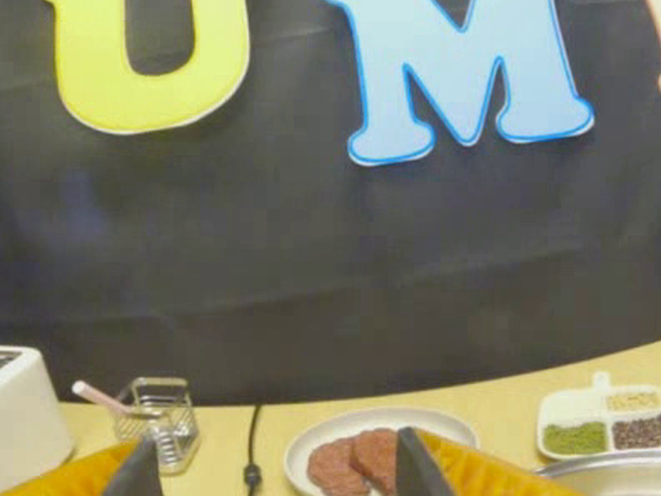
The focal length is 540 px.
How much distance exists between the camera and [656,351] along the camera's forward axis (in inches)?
27.51

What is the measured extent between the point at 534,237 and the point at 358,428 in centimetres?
39.4

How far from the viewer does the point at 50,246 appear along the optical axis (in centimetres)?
73.6

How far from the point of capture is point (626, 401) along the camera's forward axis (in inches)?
22.24

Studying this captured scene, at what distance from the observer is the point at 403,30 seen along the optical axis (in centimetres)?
70.8

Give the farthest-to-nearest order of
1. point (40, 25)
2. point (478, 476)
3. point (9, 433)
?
point (40, 25), point (9, 433), point (478, 476)

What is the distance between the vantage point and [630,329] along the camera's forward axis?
0.767m

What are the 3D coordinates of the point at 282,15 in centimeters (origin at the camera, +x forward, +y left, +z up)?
(70.2, 6.4, 37.9)

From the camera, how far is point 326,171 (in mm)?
739

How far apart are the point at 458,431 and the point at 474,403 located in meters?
0.103

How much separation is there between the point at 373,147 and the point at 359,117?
2.04 inches

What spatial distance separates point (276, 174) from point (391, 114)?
0.624 ft

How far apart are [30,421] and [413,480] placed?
0.563 m

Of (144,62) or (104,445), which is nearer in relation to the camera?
(104,445)

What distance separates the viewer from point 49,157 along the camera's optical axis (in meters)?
0.713

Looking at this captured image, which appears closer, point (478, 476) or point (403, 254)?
point (478, 476)

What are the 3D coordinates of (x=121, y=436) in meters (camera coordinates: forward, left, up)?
(0.589, 0.249, -0.274)

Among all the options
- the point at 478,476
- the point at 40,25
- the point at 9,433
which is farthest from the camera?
the point at 40,25

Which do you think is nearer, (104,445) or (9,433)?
(9,433)

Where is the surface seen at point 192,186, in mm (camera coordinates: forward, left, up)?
(733, 195, 97)

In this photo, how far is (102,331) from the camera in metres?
0.763

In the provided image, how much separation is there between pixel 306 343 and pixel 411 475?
25.20 inches

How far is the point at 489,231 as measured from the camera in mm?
753
